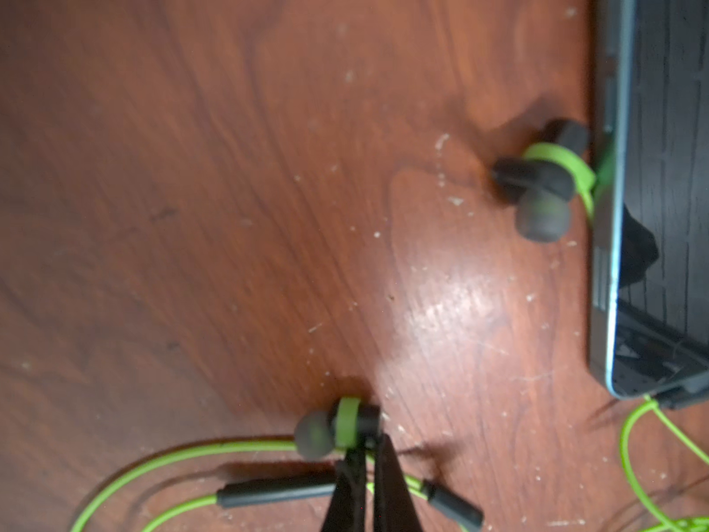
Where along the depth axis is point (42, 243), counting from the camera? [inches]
~2.8 inches
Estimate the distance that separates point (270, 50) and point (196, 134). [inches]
~0.9 inches
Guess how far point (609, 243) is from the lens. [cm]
~7.4 centimetres
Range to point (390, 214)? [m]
~0.074 metres
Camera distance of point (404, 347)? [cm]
~8.7 centimetres
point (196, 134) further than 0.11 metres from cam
Nope
